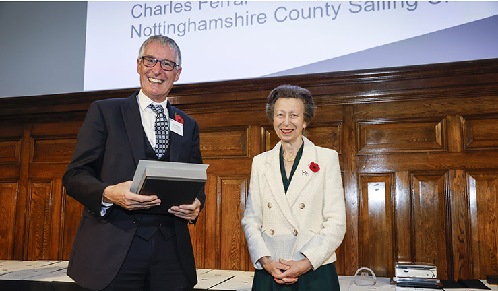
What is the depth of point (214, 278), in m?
3.506
